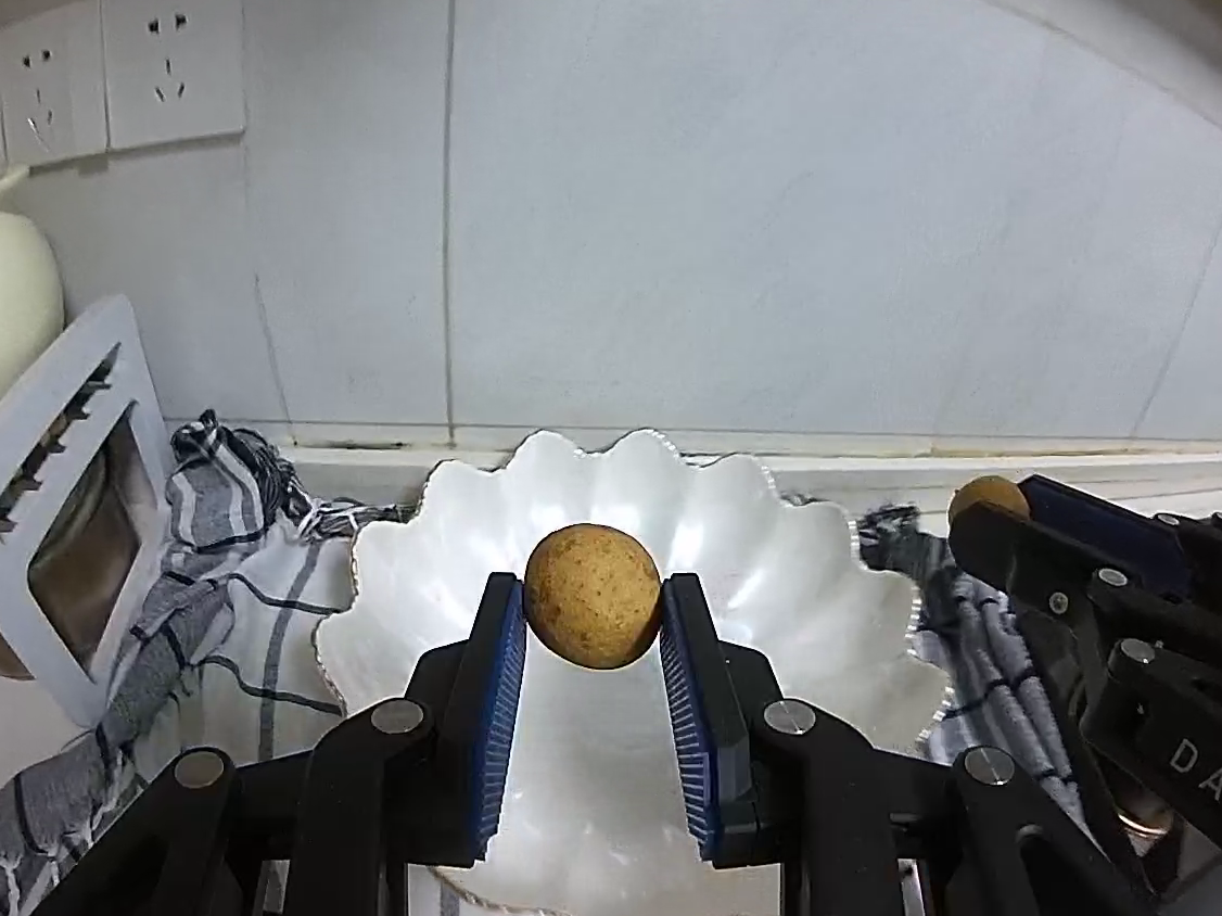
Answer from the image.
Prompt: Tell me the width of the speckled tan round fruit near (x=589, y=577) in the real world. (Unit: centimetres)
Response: To fit around the speckled tan round fruit near (x=589, y=577), the fingers should spread 2.4 cm.

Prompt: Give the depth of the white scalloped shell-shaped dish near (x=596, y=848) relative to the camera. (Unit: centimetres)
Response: The white scalloped shell-shaped dish near (x=596, y=848) appears at a camera distance of 24.6 cm.

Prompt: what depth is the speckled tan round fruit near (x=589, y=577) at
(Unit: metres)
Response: The speckled tan round fruit near (x=589, y=577) sits 0.113 m from the camera.

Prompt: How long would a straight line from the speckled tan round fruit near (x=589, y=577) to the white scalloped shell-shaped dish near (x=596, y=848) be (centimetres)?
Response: The speckled tan round fruit near (x=589, y=577) and the white scalloped shell-shaped dish near (x=596, y=848) sit about 20.6 cm from each other.

